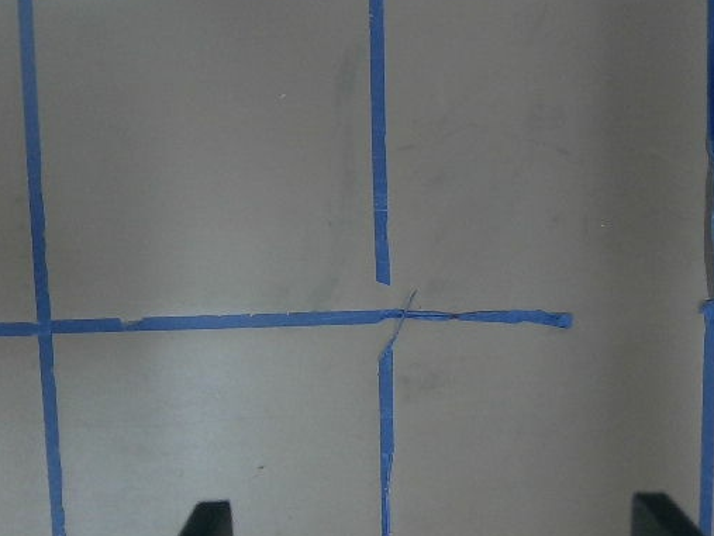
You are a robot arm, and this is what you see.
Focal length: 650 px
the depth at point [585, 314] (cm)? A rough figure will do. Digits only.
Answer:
47
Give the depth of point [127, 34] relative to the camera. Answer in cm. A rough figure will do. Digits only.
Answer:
46
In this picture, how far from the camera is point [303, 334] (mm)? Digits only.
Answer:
474
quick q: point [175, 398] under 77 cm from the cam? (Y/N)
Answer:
Y
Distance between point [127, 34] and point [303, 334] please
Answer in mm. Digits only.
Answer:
242
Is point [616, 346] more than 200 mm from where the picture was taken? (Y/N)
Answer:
Y
